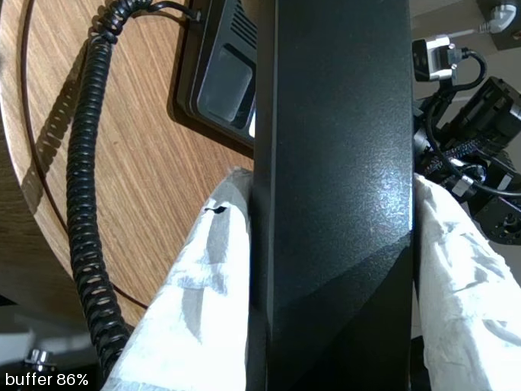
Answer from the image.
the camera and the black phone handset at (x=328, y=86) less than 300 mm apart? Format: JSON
{"value": true}
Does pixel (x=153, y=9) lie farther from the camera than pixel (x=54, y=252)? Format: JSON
{"value": true}
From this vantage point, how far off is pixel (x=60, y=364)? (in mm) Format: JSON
{"value_mm": 674}
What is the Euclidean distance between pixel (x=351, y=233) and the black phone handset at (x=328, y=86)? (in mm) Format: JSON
{"value_mm": 32}
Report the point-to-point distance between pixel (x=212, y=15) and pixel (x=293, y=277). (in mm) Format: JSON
{"value_mm": 340}
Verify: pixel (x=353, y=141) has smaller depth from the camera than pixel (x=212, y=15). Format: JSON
{"value": true}
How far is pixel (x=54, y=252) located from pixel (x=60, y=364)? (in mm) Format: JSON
{"value_mm": 435}
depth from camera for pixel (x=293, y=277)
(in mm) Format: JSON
{"value_mm": 98}
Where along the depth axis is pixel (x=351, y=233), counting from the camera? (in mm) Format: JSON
{"value_mm": 100}
